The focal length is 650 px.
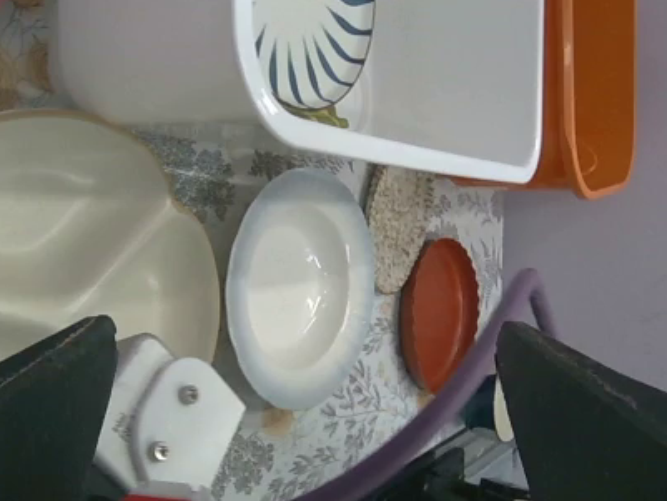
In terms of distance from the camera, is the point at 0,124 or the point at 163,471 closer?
the point at 163,471

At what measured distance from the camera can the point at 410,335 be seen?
667mm

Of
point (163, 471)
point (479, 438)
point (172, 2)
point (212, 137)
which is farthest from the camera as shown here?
point (479, 438)

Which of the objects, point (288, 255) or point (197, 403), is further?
point (288, 255)

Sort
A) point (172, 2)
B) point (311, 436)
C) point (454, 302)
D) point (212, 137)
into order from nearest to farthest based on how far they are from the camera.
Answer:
point (172, 2), point (212, 137), point (311, 436), point (454, 302)

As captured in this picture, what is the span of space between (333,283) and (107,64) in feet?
0.951

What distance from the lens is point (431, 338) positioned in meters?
0.739

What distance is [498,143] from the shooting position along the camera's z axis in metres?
0.518

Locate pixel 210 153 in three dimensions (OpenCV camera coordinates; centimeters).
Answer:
(-8.6, -6.7, 45.3)

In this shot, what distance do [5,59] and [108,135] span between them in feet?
0.212

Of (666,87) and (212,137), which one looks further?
(666,87)

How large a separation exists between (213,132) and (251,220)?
7.1 cm

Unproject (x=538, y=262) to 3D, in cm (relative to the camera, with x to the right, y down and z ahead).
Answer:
(28.8, 1.7, 93.0)

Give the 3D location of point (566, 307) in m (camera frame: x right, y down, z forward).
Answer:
(0.322, 0.079, 0.913)

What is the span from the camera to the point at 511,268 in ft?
3.126

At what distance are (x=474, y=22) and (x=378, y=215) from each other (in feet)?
0.634

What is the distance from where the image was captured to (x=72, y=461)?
0.396ft

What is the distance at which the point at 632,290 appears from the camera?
86.2cm

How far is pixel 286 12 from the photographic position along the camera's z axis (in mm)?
456

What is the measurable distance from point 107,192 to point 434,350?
47.8 centimetres

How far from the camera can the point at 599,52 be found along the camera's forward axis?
0.804m

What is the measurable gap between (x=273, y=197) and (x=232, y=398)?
273mm

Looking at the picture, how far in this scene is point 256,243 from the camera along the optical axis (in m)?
0.453
